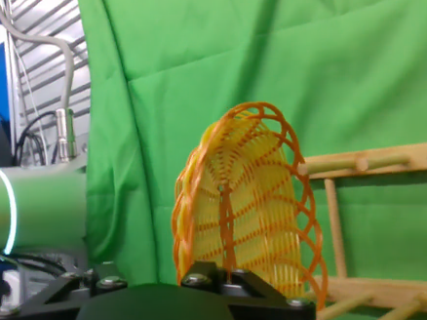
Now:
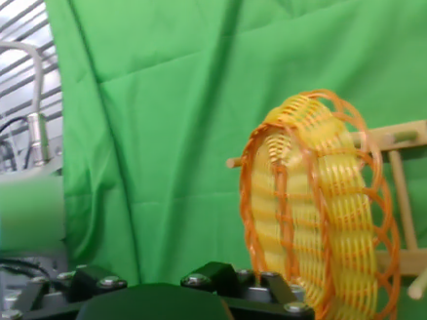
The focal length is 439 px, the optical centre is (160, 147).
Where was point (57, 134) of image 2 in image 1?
[84, 130]
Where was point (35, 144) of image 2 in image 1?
[62, 140]
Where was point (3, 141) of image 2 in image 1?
[34, 135]
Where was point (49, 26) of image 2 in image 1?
[81, 22]
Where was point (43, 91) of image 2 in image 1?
[73, 86]
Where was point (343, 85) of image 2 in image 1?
[390, 91]
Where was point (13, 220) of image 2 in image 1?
[32, 215]
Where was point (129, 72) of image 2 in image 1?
[158, 70]
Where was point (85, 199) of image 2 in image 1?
[107, 199]
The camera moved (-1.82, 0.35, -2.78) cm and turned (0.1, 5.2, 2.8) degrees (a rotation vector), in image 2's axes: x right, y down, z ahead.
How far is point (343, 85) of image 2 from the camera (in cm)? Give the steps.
In image 1: (390, 91)
Lens distortion: small
With the camera's turn undone = (390, 91) rotated by (-0.1, -5.2, -2.8) degrees = (339, 84)
Parallax in x = 339 - 343 = -4 px, too small to triangulate
Estimated depth ≈ 43.9 cm
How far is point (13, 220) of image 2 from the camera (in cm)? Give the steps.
In image 1: (32, 215)
Lens distortion: small
With the camera's turn undone = (32, 215) rotated by (-0.1, -5.2, -2.8) degrees = (-9, 225)
Parallax in x = -9 - 13 = -22 px
Pixels from centre = -9 - 160 = -169 px
Depth = (focal length × move right - pixels from centre × move ahead) / parallax = (439 × (-1.82) - (-169) × (-2.78)) / (-22) = (-798.98 - 469.82) / (-22) = -1268.8 / (-22) = 57.7 cm
